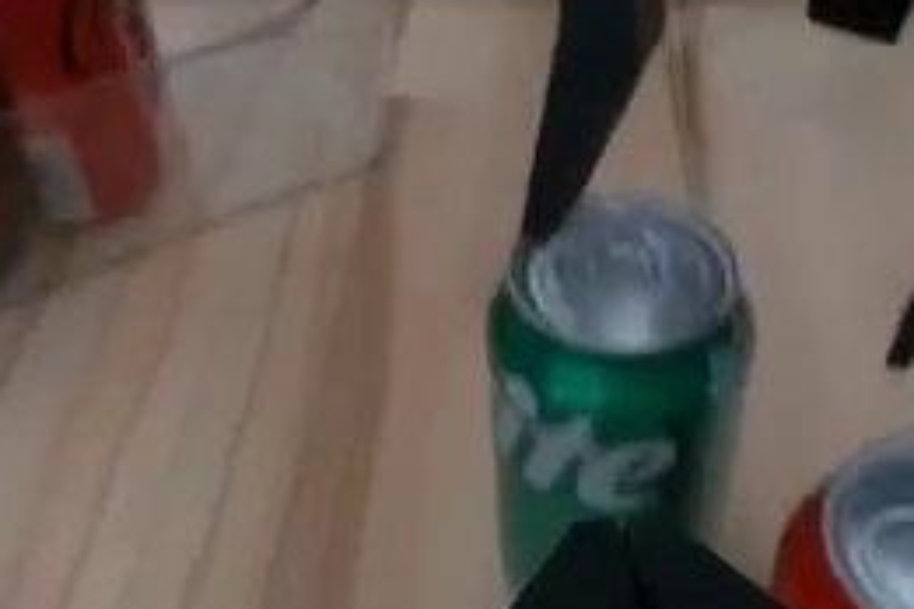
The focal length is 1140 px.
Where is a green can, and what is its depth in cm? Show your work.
Position in the image: (621, 313)
Edge pixels: (494, 395), (742, 380)
Span in pixels = √((742 − 494)² + (395 − 380)²) = 248 px
True span ≈ 5.8 cm
Distance from the camera = focal length × true span ÷ span in pixels = 1140 × 5.8 ÷ 248 = 26.7 cm
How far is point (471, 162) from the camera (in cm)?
49.8
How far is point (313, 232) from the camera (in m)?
0.471
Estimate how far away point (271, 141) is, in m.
0.466
